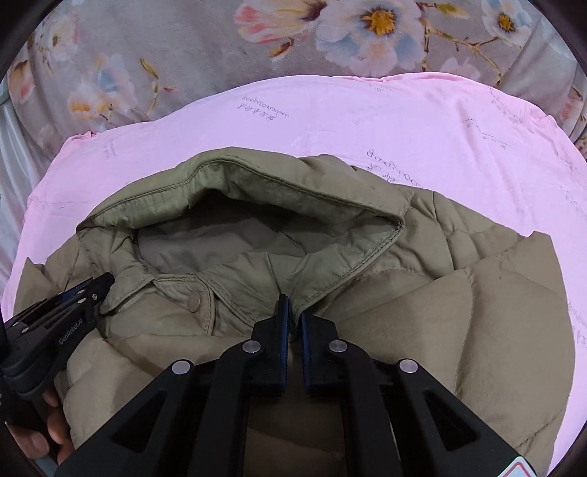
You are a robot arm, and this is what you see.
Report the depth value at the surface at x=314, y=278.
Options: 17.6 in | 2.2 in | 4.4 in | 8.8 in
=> 4.4 in
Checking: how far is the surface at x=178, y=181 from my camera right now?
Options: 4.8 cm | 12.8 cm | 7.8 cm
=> 12.8 cm
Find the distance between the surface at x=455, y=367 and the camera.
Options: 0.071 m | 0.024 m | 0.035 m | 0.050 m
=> 0.071 m
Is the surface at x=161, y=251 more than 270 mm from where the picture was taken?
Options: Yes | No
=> No
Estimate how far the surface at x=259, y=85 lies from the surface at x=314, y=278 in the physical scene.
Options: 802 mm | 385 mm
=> 385 mm
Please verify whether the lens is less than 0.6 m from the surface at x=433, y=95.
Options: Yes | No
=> Yes
